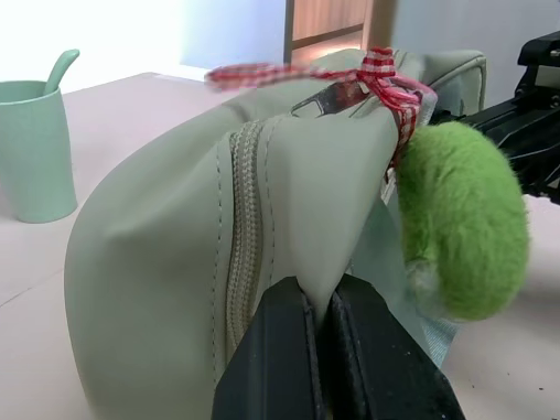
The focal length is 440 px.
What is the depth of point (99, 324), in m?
0.118
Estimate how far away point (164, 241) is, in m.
0.108
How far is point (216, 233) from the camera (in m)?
0.107
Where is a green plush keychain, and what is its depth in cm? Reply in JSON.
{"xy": [462, 203], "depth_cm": 9.7}
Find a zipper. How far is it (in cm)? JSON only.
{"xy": [246, 254], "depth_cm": 10.8}
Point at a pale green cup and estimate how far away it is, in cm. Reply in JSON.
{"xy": [18, 124], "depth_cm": 32.3}
